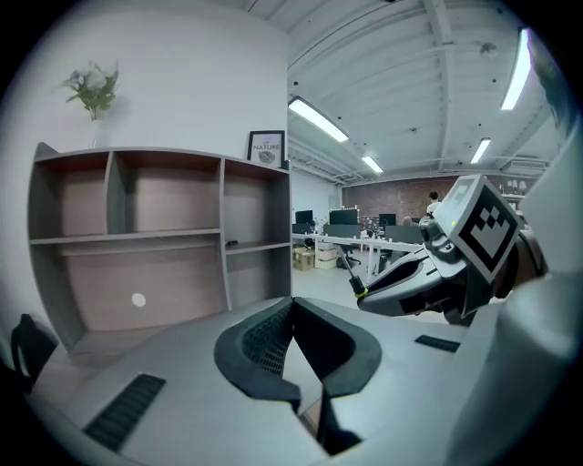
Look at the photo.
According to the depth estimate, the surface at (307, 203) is 14 ft from the camera.
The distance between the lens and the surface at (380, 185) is 14 ft.
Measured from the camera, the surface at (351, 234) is 8 ft away.
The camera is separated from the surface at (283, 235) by 2 ft.
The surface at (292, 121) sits 7 ft from the camera.
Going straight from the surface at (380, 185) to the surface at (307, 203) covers 9 ft.
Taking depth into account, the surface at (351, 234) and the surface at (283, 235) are 7 ft apart.
